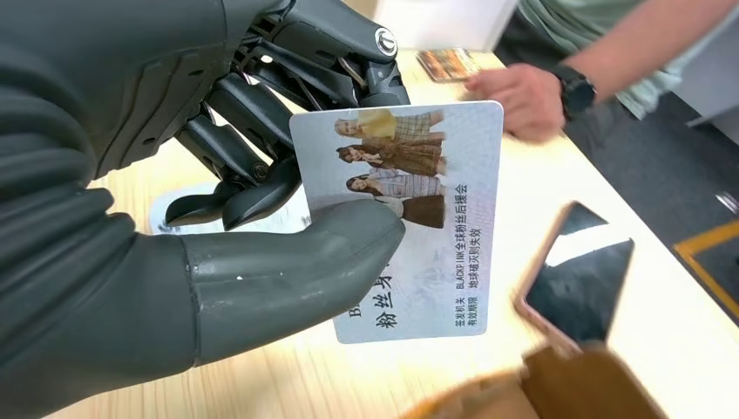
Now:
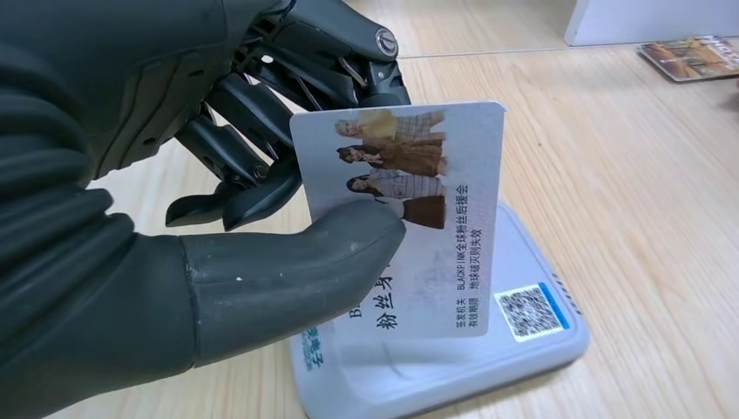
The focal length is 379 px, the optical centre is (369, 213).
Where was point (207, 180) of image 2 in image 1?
hidden
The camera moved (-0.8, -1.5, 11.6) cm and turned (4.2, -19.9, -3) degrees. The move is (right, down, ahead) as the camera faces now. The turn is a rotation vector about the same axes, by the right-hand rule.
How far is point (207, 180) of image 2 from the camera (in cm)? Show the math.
In image 1: hidden, so can't triangulate
Estimated depth: about 24.1 cm
